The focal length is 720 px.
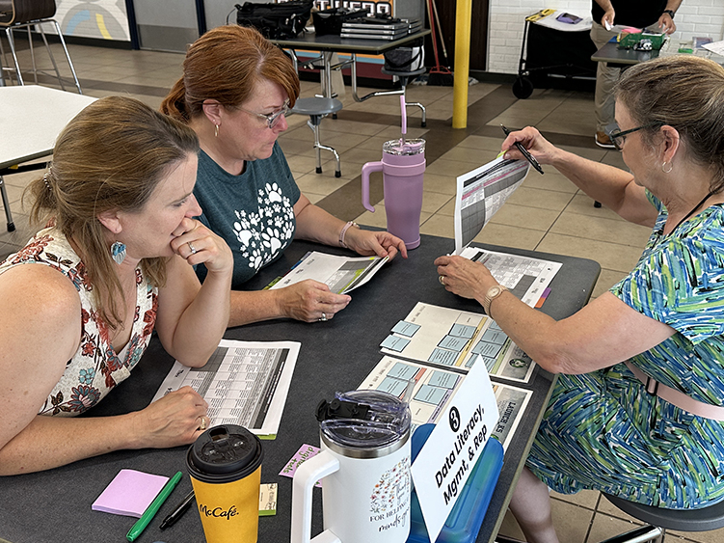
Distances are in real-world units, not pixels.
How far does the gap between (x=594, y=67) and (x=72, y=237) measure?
623 cm

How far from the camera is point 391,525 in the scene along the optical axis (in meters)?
0.88

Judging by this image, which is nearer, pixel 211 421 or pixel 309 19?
pixel 211 421

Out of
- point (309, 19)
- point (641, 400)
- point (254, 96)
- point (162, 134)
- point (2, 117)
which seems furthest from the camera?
point (309, 19)

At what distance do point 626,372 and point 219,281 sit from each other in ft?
2.91

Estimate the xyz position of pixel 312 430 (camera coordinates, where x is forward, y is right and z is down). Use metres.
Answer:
(1.23, -0.08, 0.27)

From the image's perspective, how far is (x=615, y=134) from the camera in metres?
1.50

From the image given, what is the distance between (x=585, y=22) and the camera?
6536mm

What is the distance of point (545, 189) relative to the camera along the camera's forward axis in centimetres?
473

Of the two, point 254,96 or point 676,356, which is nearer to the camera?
point 676,356

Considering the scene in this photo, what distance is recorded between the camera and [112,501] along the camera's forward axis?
106cm

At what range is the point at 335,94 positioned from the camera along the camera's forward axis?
19.4 ft

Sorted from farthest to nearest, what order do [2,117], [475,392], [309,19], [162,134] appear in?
[309,19]
[2,117]
[162,134]
[475,392]

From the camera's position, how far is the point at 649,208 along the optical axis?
1.91 meters

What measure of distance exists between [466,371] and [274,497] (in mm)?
489

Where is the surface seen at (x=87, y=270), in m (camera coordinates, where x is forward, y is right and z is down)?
(1.24, -0.49, 0.00)

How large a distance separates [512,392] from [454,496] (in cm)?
38

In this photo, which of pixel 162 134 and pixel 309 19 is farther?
pixel 309 19

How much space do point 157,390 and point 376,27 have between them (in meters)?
4.46

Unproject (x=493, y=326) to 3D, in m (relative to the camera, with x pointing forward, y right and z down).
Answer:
(1.57, 0.28, 0.12)

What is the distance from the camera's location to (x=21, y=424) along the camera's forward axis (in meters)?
1.12

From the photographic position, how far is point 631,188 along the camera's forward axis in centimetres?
191

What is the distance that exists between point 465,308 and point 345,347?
0.32m
